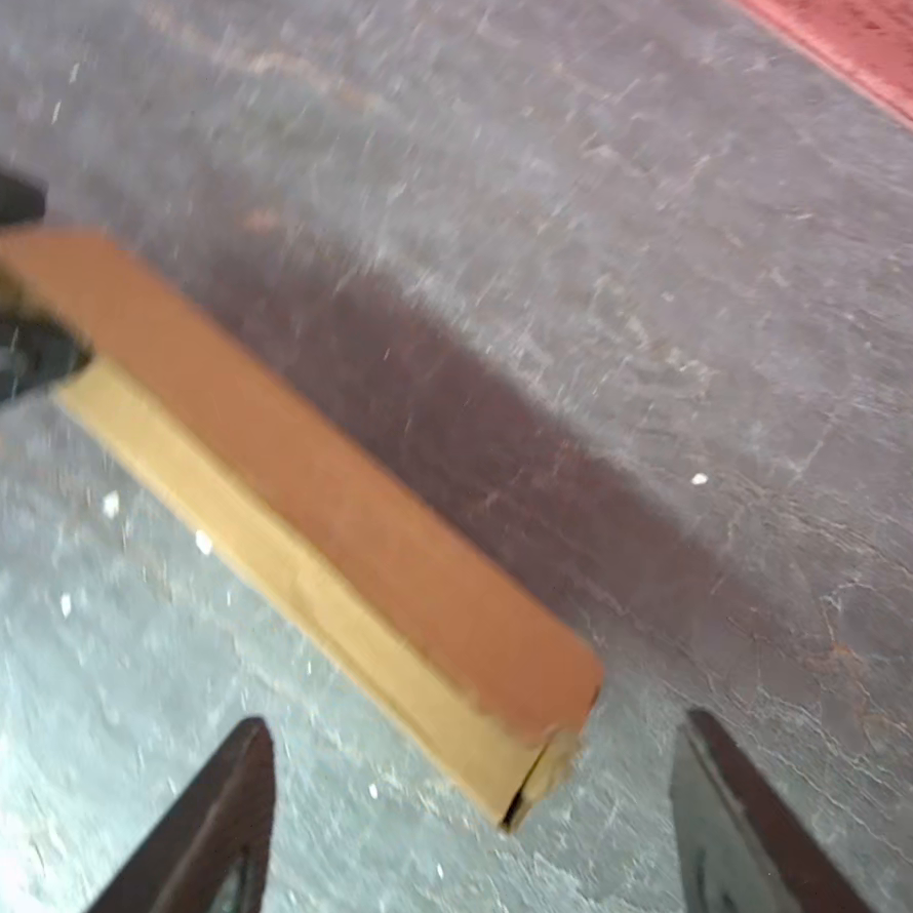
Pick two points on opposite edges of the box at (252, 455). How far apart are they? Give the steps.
Real size ≈ 20.2 cm
Edge pixels: (16, 228), (569, 761)
Size in the image = √((569 - 16)² + (761 - 228)²) = 768 px
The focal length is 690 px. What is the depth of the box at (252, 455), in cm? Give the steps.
Distance = focal length × real size / size in the image = 690 × 20.2 / 768 = 18.1 cm
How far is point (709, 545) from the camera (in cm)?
33.8
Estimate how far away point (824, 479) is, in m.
0.354
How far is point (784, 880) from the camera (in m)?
0.065
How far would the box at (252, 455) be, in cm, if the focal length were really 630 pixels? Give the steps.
Distance = focal length × real size / size in the image = 630 × 20.2 / 768 = 16.6 cm
